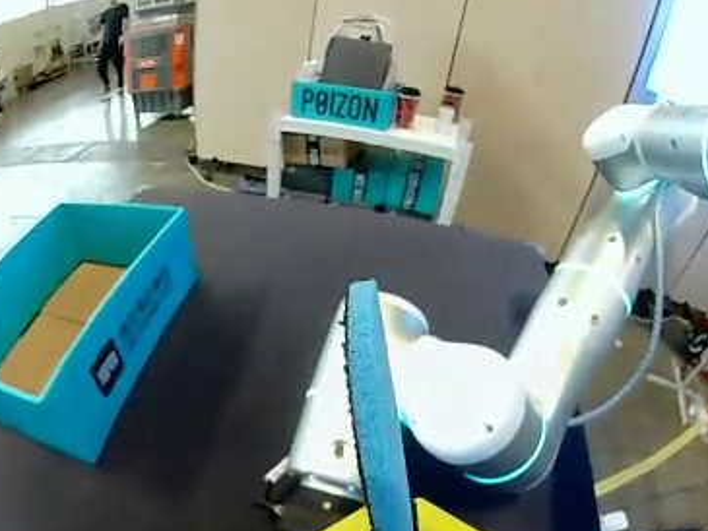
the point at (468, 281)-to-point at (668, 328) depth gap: 1.2m
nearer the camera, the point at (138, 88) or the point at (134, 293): the point at (134, 293)
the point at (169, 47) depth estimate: 3.3m
